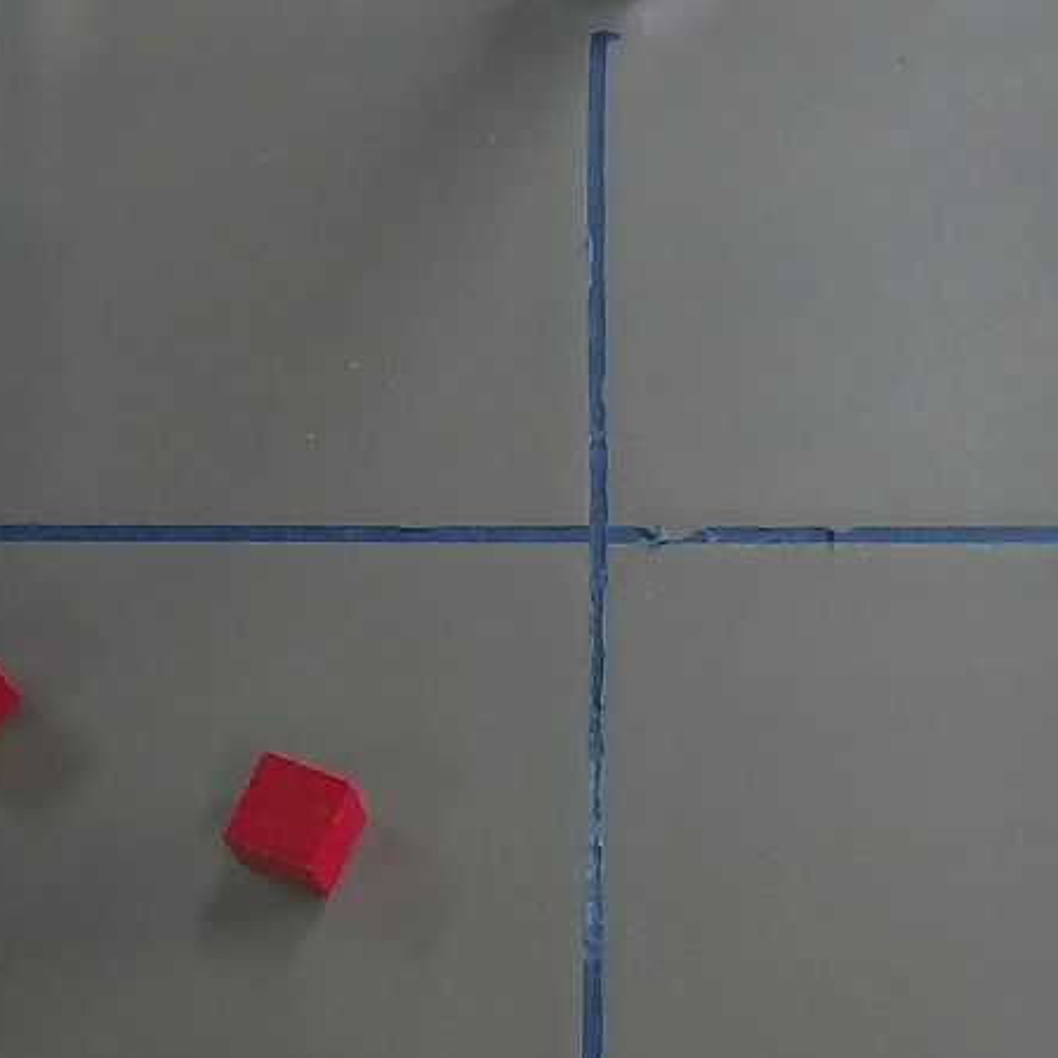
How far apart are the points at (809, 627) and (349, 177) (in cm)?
39.2
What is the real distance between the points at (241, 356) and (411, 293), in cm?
10.4
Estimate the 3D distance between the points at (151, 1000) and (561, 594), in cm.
29.5
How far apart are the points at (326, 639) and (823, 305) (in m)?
0.345
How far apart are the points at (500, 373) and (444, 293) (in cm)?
6.1
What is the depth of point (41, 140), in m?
0.982
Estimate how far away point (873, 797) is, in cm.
84.6
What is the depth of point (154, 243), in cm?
96.5
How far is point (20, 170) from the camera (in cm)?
97.5
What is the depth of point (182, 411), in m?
0.924
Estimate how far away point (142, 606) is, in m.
0.884
